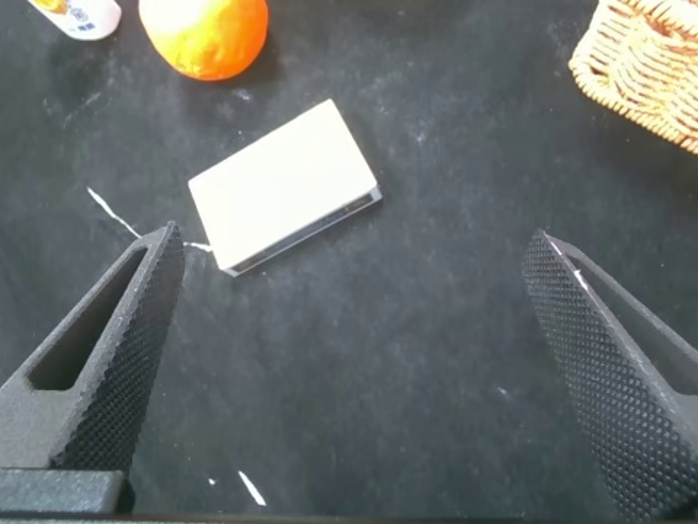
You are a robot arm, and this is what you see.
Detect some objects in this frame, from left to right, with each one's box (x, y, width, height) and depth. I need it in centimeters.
- orange fruit: [140, 0, 129, 80], 26.6 cm
- white box: [189, 100, 192, 177], 25.9 cm

